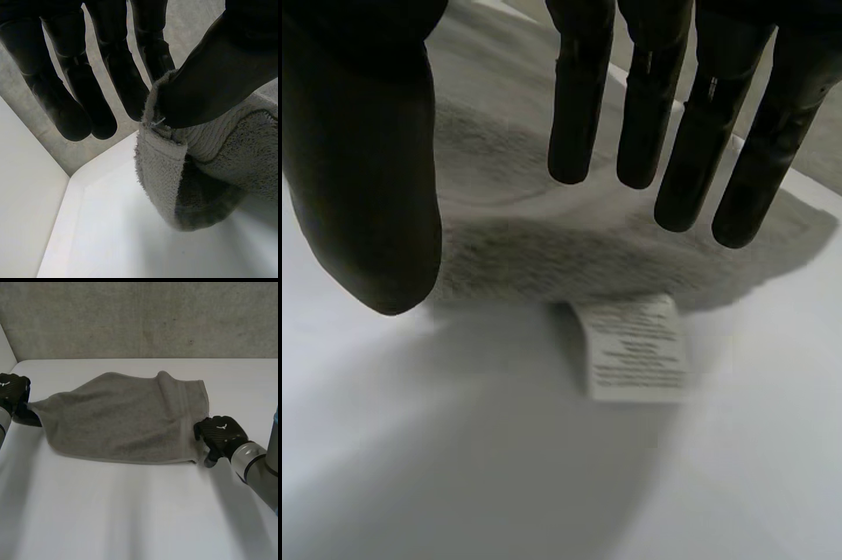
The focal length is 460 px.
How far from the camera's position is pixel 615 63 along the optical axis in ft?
2.281

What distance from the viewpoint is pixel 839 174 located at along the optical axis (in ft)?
1.851

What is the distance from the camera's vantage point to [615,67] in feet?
2.242

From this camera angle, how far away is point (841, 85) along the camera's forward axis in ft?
1.753

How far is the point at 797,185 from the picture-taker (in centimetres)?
53.8

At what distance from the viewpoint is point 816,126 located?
1.844 ft

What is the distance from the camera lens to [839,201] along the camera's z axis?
550 millimetres

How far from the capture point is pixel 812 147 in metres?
0.573

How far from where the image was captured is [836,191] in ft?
1.874
